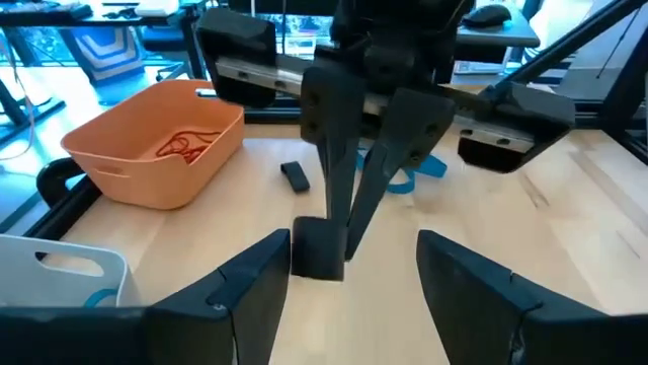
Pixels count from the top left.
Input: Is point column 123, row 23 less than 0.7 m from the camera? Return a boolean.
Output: False
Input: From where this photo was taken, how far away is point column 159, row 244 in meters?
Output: About 0.332 m
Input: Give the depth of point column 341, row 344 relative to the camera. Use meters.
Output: About 0.252 m
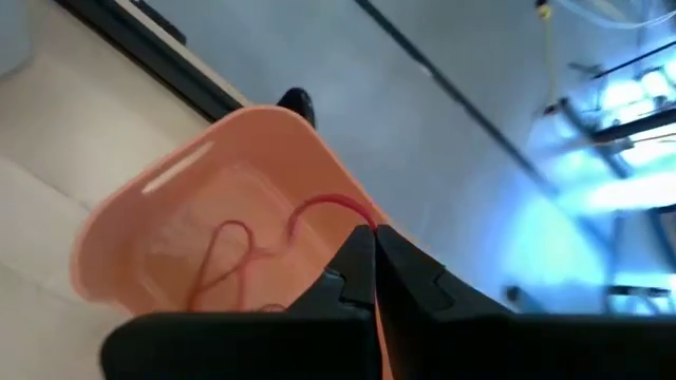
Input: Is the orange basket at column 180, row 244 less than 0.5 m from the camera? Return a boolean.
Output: True
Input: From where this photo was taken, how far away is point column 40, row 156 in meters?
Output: About 0.215 m
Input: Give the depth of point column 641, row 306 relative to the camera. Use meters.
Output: About 2.084 m
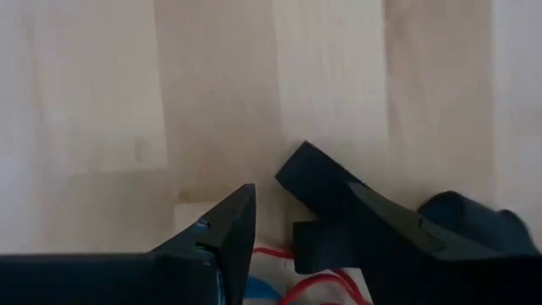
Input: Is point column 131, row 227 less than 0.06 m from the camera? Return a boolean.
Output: False
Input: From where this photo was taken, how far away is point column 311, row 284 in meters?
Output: About 0.118 m
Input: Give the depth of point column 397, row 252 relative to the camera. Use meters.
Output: About 0.068 m
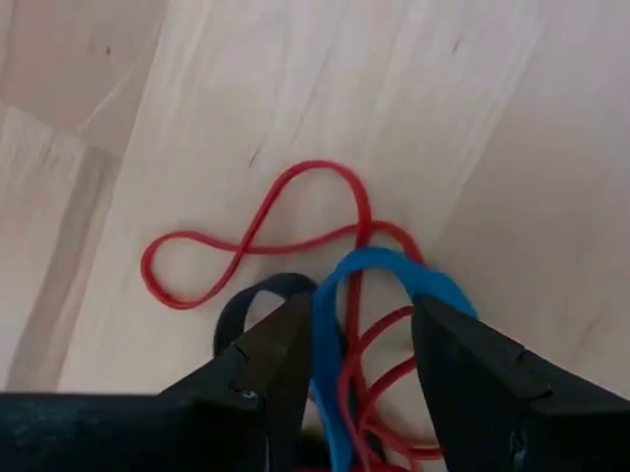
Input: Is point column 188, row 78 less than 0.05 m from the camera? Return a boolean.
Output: False
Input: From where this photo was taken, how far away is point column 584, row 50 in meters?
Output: About 0.100 m
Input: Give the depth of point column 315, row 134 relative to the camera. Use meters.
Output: About 0.114 m
